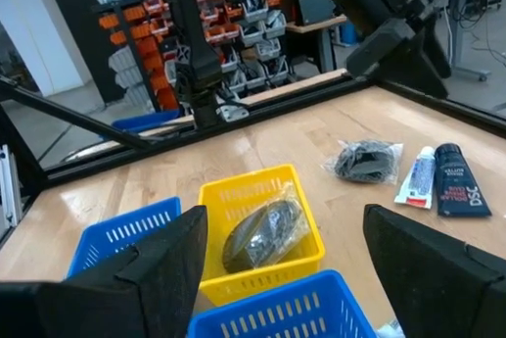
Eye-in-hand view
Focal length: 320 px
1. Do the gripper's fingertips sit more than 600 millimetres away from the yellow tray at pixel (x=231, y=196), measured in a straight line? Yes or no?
no
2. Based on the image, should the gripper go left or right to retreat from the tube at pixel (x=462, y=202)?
left
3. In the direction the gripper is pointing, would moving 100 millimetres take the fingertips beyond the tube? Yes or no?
no
